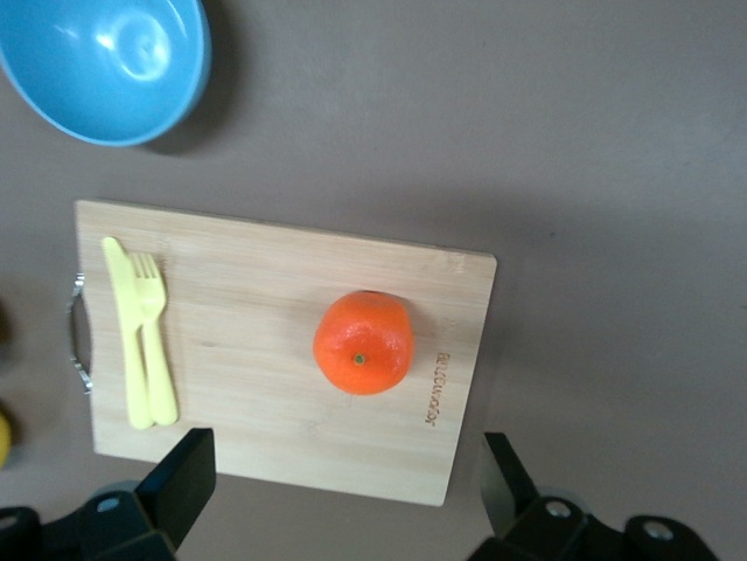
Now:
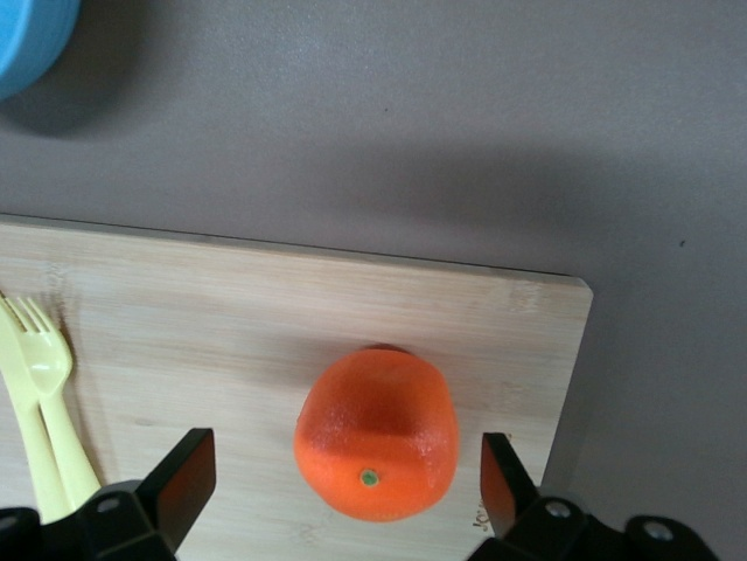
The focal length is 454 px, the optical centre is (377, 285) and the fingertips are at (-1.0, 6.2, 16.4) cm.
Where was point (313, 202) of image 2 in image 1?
[329, 202]
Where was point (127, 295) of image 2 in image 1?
[208, 255]
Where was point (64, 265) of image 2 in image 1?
[169, 235]
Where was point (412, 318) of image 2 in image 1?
[387, 274]
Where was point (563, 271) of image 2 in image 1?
[481, 249]
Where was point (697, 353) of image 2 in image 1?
[566, 302]
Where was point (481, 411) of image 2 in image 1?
[430, 338]
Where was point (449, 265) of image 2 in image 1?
[411, 243]
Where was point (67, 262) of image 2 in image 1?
[171, 233]
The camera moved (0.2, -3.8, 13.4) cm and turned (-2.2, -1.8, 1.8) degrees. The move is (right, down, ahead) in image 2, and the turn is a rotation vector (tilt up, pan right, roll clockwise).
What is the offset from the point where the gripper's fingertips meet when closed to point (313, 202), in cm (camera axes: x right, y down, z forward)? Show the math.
Same point in image 1: (329, 202)
Lens distortion: small
With the camera's turn undone = (329, 202) rotated by (2.2, 1.8, -1.8) degrees = (340, 185)
Disparity in x = 340 - 313 = 27 px
Pixels from centre = 340 - 377 = -37 px
Depth = (focal length · move right - pixels from centre · move ahead) / disparity = (454 · 0.2 - (-37) · 13.4) / 27 = (90.8 - (-495.8)) / 27 = 586.6 / 27 = 21.7 cm
Right of the camera = (x - centre x) · depth / focal length = (313 - 377) · 21.7 / 454 = -3.1 cm
Down from the camera = (y - centre y) · depth / focal length = (202 - 285) · 21.7 / 454 = -4.0 cm
Offset = (right, down, depth) - fingertips = (-3.1, -4.0, 21.7) - (-1.0, 6.2, 16.4) = (-2.1, -10.2, 5.3) cm
Between the fingers? no
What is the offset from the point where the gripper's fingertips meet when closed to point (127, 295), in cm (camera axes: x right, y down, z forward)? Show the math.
Same point in image 1: (208, 255)
Lens distortion: small
With the camera's turn undone = (208, 255) rotated by (2.2, 1.8, -1.8) degrees = (222, 243)
Disparity in x = 222 - 127 = 95 px
Pixels from centre = 222 - 377 = -155 px
Depth = (focal length · move right - pixels from centre · move ahead) / disparity = (454 · 0.2 - (-155) · 13.4) / 95 = (90.8 - (-2077)) / 95 = 2167.8 / 95 = 22.8 cm
Right of the camera = (x - centre x) · depth / focal length = (127 - 377) · 22.8 / 454 = -12.6 cm
Down from the camera = (y - centre y) · depth / focal length = (295 - 285) · 22.8 / 454 = 0.5 cm
Offset = (right, down, depth) - fingertips = (-12.6, 0.5, 22.8) - (-1.0, 6.2, 16.4) = (-11.6, -5.7, 6.4) cm
Between the fingers? no
